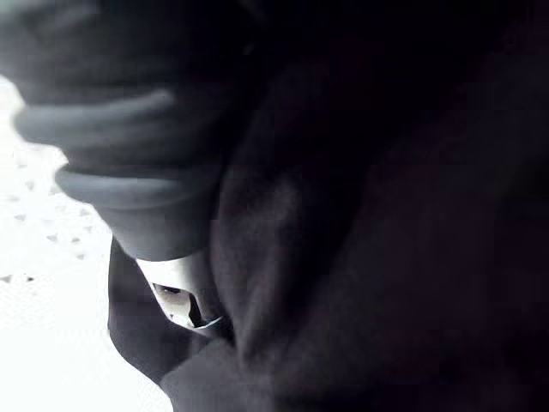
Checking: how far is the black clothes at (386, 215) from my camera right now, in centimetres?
Somewhere near 6.0 centimetres.
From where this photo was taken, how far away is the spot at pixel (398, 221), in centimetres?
The depth is 5.6 centimetres.
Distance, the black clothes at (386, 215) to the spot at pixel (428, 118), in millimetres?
roughly 24 millimetres
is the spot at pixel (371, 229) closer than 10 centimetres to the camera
Yes.
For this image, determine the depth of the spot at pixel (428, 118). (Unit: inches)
The depth is 2.4 inches.
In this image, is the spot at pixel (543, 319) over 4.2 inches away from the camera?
No.
